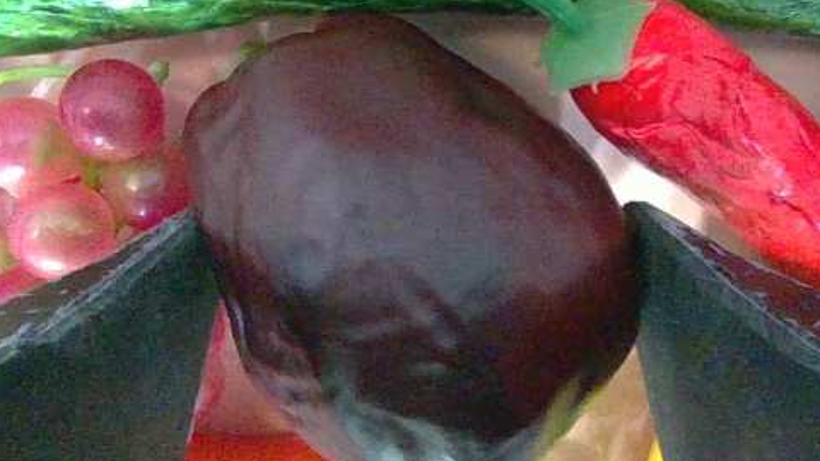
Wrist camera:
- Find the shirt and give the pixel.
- Shirt not visible
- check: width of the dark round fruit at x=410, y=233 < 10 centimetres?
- Yes
